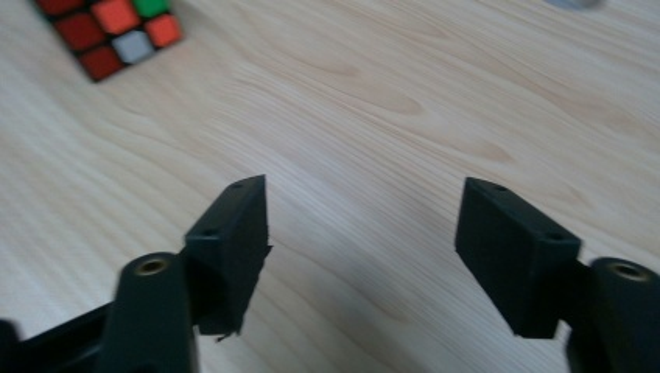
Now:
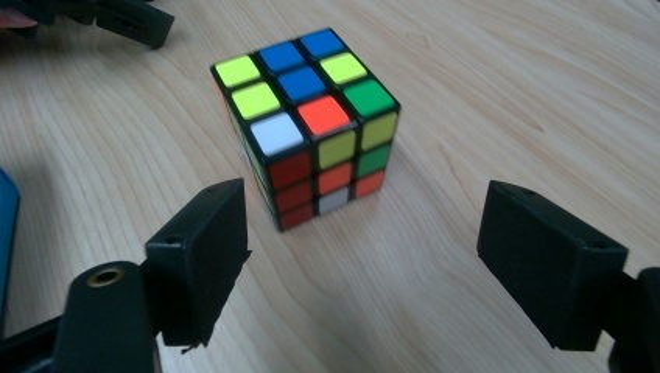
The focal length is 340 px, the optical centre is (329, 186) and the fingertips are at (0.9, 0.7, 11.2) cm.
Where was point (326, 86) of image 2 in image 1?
out of view
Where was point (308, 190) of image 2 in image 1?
[93, 27]
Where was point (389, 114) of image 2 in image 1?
out of view
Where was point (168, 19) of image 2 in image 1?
out of view
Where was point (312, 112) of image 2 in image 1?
out of view
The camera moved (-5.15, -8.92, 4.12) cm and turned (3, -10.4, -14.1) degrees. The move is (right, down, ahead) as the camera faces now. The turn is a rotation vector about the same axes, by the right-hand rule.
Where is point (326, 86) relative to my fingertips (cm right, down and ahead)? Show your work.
In image 1: out of view, so can't triangulate
Depth ≈ 12.8 cm
Right of the camera = (x - centre x) × depth / focal length = (326 - 329) × 12.8 / 340 = -0.1 cm
Down from the camera = (y - centre y) × depth / focal length = (86 - 186) × 12.8 / 340 = -3.8 cm
From the fingertips = (right, down, depth) - fingertips = (-0.1, -3.8, 12.8) - (0.9, 0.7, 11.2) = (-1.0, -4.5, 1.6) cm
Would closing now pinch that exact spot? no
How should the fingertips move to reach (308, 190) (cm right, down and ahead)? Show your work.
In image 1: (93, 27)
Lens distortion: small
Without the rotation = (93, 27) rotated by (-3, 10.4, 14.1) degrees = (216, 21)
Disparity in y = 21 - 190 = -169 px
Pixels from centre = 21 - 186 = -165 px
Depth = (focal length × move down - pixels from centre × move ahead) / disparity = (340 × (-8.92) - (-165) × 4.12) / (-169) = (-3032.8 - (-679.8)) / (-169) = -2353 / (-169) = 13.9 cm
Right of the camera = (x - centre x) × depth / focal length = (308 - 329) × 13.9 / 340 = -0.9 cm
Down from the camera = (y - centre y) × depth / focal length = (190 - 186) × 13.9 / 340 = 0.2 cm
From the fingertips = (right, down, depth) - fingertips = (-0.9, 0.2, 13.9) - (0.9, 0.7, 11.2) = (-1.8, -0.5, 2.7) cm
Would closing now pinch that exact spot? no
